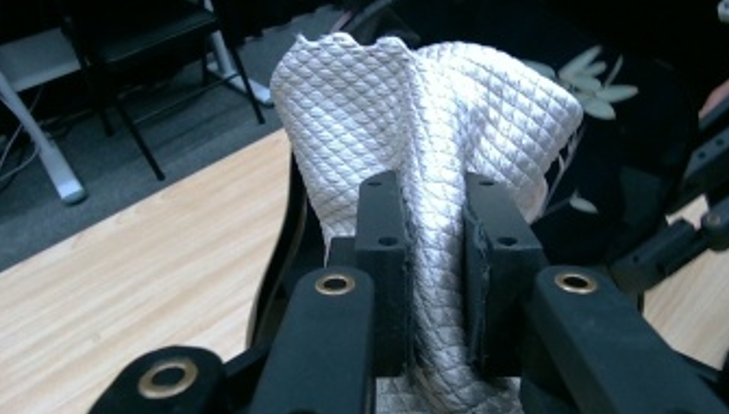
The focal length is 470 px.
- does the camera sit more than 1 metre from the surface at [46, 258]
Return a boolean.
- False
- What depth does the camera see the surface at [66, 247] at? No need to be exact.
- Roughly 0.44 metres.
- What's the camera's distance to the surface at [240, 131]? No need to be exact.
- Roughly 1.77 metres.
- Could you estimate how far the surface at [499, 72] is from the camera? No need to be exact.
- Roughly 0.11 metres.
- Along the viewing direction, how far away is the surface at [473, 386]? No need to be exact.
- Roughly 0.09 metres.
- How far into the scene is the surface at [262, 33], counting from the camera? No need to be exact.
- Roughly 2.38 metres.
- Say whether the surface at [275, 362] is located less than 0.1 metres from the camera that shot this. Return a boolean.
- True
